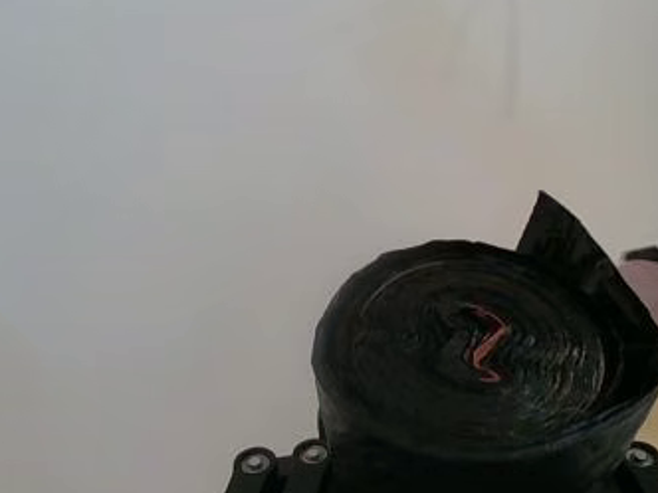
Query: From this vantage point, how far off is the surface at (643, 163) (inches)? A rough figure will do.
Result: About 28 in
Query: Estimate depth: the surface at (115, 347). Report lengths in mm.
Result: About 294 mm
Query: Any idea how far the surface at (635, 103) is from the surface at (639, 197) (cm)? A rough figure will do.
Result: About 9 cm
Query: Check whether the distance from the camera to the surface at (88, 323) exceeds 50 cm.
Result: No
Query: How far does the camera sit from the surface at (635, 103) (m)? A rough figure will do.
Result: About 0.68 m
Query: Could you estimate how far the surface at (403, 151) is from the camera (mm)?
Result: About 425 mm
